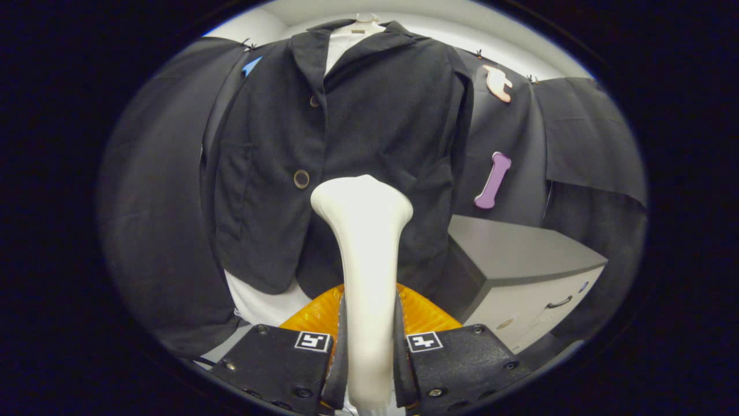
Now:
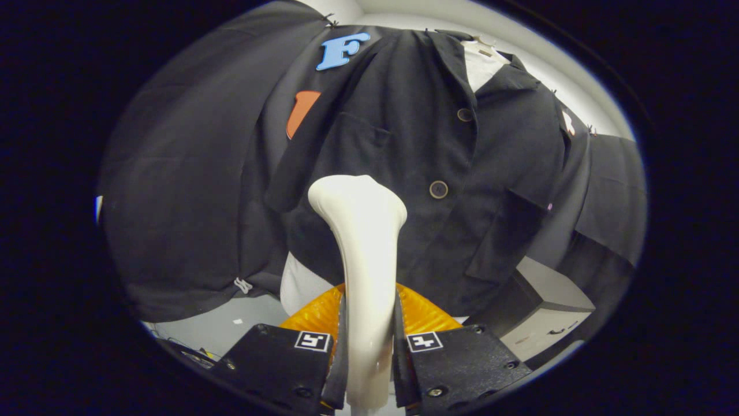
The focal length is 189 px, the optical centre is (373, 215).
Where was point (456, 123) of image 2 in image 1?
[308, 112]
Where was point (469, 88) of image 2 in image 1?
[320, 73]
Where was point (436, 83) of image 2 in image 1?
[287, 82]
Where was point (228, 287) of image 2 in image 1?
[231, 318]
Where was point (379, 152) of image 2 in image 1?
[248, 164]
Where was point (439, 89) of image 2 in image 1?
[290, 86]
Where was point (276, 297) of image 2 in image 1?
hidden
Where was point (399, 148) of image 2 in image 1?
[262, 155]
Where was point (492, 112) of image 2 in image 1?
[348, 85]
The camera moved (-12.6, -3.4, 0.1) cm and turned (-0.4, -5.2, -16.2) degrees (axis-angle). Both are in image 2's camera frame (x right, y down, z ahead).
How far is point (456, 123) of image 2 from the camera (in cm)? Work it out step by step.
Same point in image 1: (308, 112)
Lens distortion: too large to triangulate
Estimated depth: about 19.8 cm
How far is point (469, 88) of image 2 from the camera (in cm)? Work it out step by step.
Same point in image 1: (320, 73)
Lens distortion: too large to triangulate
Estimated depth: about 17.3 cm
